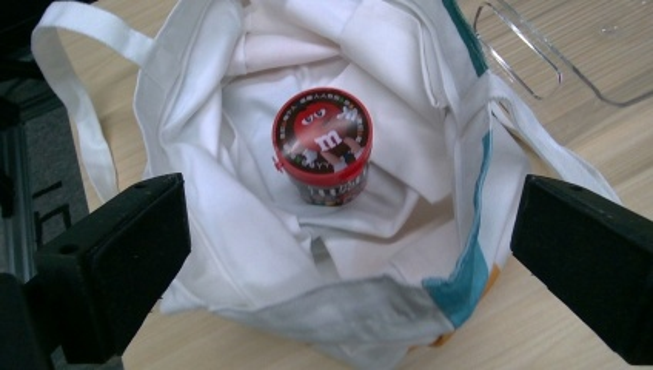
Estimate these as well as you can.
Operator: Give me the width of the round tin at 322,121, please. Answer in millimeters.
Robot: 61 mm
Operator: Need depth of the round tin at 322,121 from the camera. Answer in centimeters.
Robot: 21.1 cm
